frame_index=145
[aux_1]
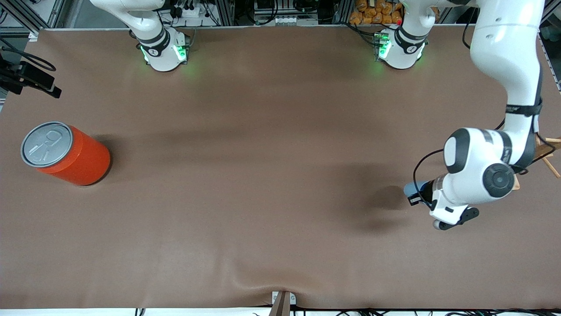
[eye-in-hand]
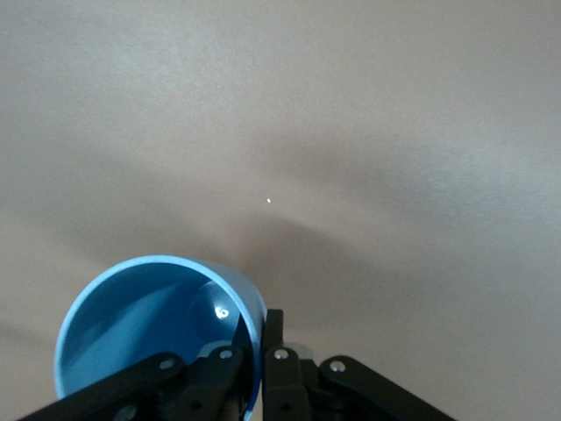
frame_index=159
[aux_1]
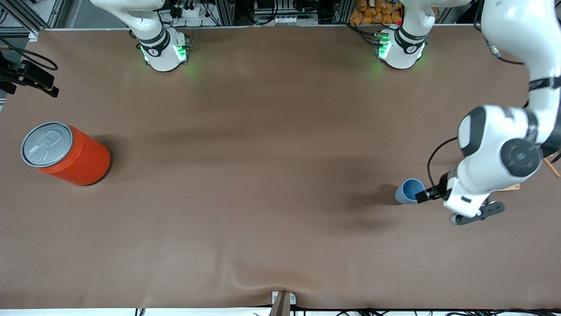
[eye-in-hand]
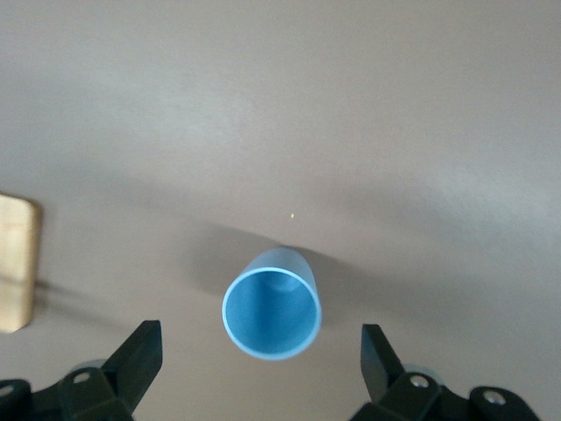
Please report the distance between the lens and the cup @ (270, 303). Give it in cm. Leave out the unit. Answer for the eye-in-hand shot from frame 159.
35.6
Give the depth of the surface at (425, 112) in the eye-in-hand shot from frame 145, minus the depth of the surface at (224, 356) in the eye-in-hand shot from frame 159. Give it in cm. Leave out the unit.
-15.9
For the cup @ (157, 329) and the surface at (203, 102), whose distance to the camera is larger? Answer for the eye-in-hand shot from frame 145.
surface at (203, 102)
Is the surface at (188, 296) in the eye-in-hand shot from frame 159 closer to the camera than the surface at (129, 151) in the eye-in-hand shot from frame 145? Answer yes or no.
no
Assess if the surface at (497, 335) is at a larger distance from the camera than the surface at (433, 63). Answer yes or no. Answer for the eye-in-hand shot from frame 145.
yes
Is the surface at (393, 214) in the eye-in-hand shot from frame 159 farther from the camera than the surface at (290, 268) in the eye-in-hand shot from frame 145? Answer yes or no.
yes
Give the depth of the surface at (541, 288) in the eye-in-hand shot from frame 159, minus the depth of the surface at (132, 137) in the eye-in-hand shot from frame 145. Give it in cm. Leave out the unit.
11.2
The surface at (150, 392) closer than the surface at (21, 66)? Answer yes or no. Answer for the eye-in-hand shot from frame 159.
no
